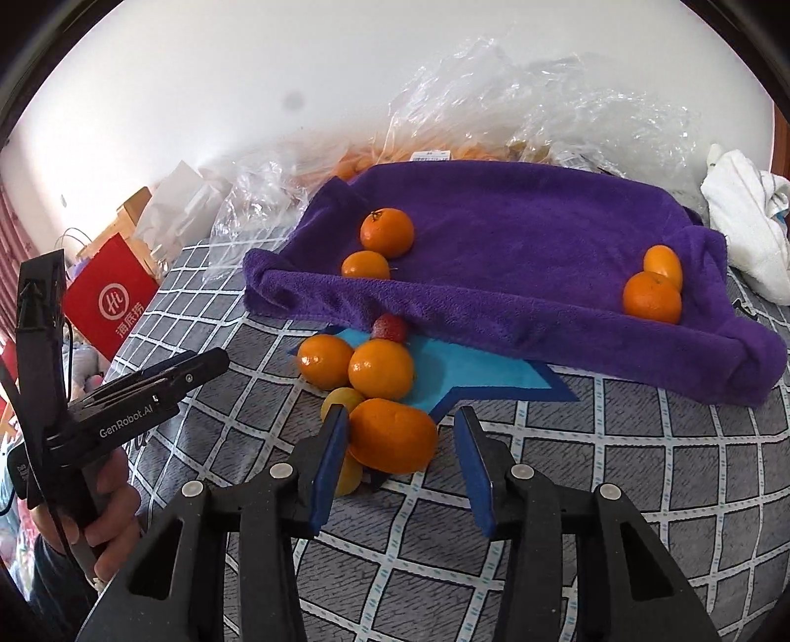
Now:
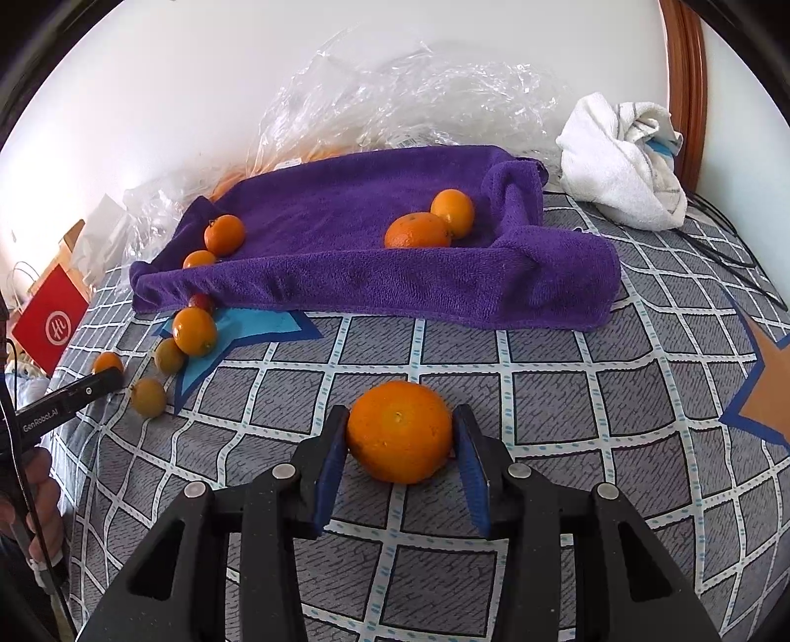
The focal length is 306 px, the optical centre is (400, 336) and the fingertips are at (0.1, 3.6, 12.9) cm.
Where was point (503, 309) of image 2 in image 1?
[724, 390]
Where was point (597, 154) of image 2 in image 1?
[752, 227]
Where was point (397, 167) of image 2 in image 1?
[571, 189]
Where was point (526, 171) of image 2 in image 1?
[720, 242]
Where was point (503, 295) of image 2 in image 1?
[727, 379]
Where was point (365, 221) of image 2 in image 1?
[568, 253]
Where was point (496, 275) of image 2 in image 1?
[728, 363]
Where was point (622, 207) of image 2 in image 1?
[766, 283]
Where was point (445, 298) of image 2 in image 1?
[687, 374]
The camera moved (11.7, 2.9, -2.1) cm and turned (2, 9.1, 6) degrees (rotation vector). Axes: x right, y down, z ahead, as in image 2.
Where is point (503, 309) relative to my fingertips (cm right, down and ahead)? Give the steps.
Same point in image 1: (724, 390)
Lens distortion: too large to triangulate
Depth by eye ≈ 14.4 cm
Right of the camera ≈ 5.1 cm
Down from the camera ≈ -1.3 cm
From the fingertips = (right, down, depth) - fingertips = (5.1, -1.3, 14.4) - (0.1, 3.6, 12.9) = (5.0, -4.9, 1.5) cm
Between the fingers? no
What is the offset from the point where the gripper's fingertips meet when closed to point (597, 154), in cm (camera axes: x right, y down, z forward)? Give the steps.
Same point in image 1: (752, 227)
Lens distortion: too large to triangulate
Depth by eye ≈ 18.5 cm
Right of the camera ≈ 16.8 cm
Down from the camera ≈ -15.5 cm
From the fingertips = (right, down, depth) - fingertips = (16.8, -15.5, 18.5) - (0.1, 3.6, 12.9) = (16.7, -19.1, 5.6) cm
Between the fingers? no
